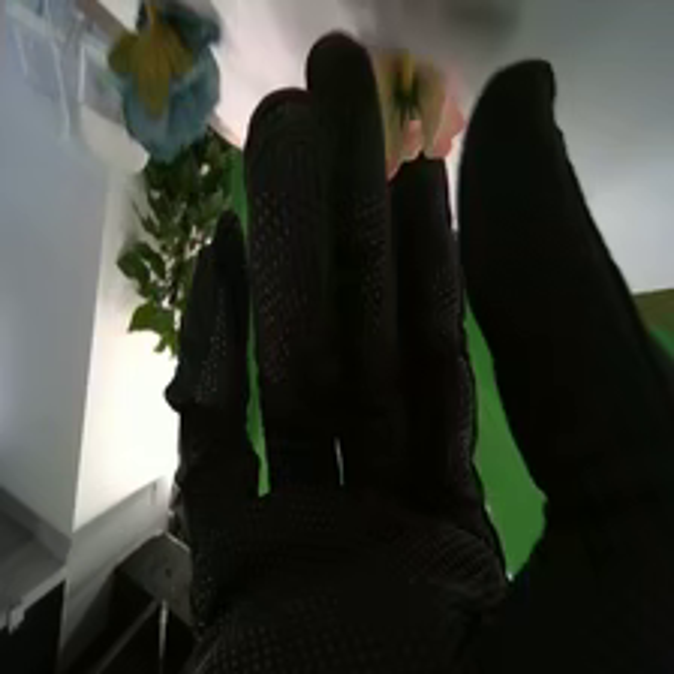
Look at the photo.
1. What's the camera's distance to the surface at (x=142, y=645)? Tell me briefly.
9 feet from the camera.
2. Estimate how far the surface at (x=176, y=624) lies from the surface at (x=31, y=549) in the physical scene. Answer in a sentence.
The distance is about 3 feet.
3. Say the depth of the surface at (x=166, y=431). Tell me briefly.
Around 11 feet.
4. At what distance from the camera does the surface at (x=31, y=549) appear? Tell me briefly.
8 feet from the camera.
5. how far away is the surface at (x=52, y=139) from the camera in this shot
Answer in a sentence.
The camera is 8 feet from the surface at (x=52, y=139).
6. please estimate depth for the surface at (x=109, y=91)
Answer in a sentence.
The depth is 7 feet.
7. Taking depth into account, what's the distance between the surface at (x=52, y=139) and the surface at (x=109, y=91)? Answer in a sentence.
I'd say 2 feet.
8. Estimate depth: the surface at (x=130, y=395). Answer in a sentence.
It's 9 feet away.
